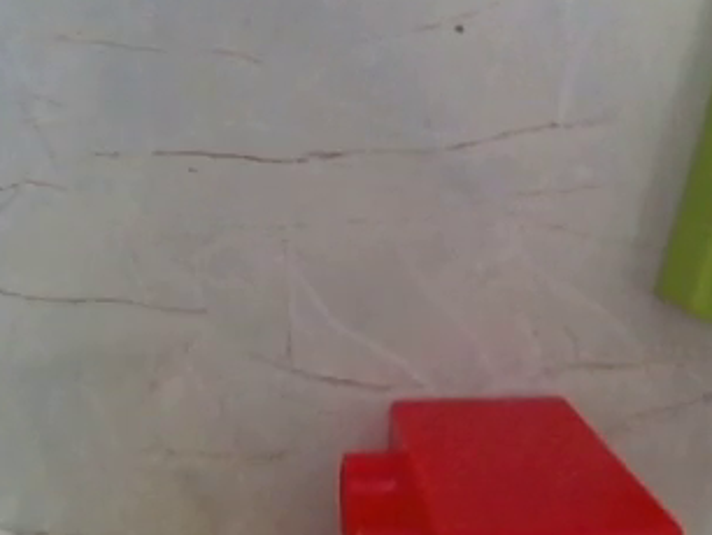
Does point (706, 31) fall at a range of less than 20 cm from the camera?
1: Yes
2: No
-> 1
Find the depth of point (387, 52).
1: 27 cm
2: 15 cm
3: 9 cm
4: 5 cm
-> 3
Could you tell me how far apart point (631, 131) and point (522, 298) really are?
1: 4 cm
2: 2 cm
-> 2
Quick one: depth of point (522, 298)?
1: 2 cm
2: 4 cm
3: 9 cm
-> 3
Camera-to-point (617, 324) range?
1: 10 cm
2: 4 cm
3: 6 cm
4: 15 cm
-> 1
